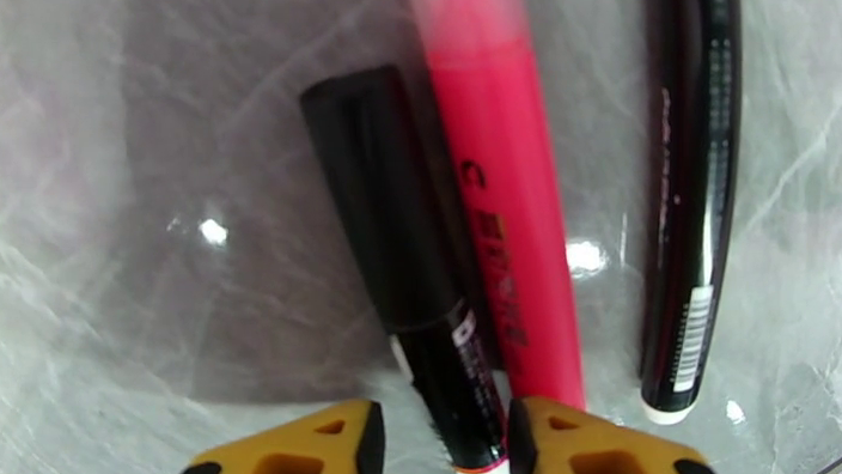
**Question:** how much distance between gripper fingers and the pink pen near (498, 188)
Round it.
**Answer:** Approx. 0.05m.

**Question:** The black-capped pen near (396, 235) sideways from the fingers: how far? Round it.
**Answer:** Left: 0.01m.

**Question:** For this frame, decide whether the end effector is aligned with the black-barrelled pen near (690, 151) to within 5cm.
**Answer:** Nope.

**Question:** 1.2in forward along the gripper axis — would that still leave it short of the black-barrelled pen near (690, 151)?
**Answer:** Nope.

